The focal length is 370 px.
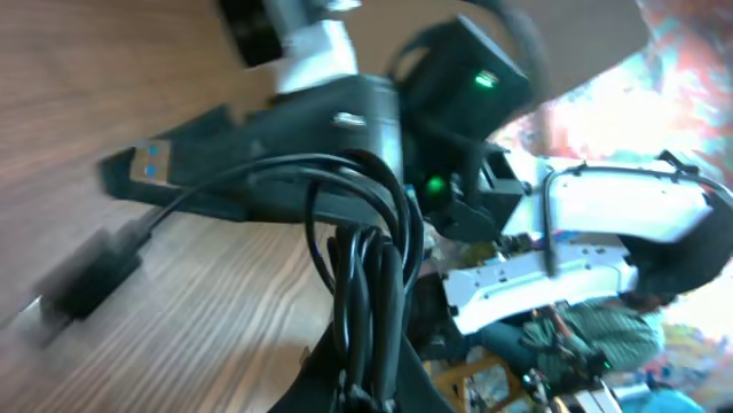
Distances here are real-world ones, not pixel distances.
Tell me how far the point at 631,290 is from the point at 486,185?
239 mm

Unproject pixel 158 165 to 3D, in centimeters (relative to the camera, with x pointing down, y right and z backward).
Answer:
(-1.9, -9.6, -17.0)

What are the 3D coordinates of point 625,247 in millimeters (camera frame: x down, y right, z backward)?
(41, 267, -380)

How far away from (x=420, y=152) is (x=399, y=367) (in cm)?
20.6

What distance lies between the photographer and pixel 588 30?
2.453ft

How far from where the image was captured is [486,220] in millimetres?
275

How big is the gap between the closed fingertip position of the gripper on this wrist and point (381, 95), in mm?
106

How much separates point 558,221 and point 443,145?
136 millimetres

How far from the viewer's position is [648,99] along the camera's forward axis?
2103 mm

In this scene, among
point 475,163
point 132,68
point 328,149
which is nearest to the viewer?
point 328,149

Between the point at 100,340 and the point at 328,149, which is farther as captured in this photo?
the point at 100,340

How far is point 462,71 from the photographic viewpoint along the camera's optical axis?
0.730 ft

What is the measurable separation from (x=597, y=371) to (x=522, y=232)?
1.259 metres

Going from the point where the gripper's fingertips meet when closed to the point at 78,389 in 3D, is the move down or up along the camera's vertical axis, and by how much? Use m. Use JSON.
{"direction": "down", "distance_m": 0.087}

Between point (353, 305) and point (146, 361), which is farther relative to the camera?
point (146, 361)

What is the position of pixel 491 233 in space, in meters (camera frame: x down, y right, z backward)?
(0.020, 0.095, -0.284)

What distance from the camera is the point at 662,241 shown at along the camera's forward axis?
0.346 meters

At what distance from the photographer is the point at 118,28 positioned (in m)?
0.430

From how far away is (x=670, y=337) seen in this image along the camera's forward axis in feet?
8.214

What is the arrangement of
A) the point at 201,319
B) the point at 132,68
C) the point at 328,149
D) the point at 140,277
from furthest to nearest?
the point at 132,68 > the point at 201,319 > the point at 140,277 > the point at 328,149

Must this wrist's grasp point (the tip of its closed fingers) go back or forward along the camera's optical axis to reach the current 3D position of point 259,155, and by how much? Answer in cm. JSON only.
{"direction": "forward", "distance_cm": 4.1}

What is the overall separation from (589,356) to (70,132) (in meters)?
1.535

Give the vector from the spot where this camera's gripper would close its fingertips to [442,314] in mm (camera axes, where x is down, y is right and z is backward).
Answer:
(86, 85, -318)

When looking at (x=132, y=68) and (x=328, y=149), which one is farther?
(x=132, y=68)

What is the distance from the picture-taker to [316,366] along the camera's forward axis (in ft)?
0.221

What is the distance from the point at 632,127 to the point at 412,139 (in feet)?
8.192

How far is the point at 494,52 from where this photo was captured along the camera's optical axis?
8.47 inches
